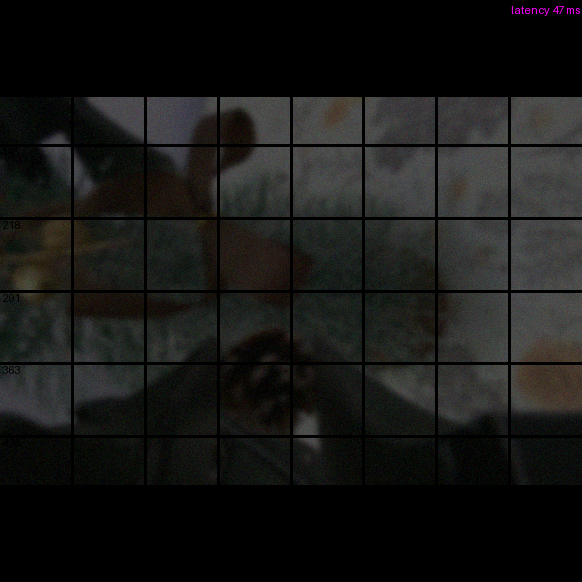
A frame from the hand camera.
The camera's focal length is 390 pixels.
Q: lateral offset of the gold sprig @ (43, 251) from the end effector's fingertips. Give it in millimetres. Left 70 mm
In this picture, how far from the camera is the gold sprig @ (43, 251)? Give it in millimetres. About 122 mm
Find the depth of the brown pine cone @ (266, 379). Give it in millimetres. About 139 mm
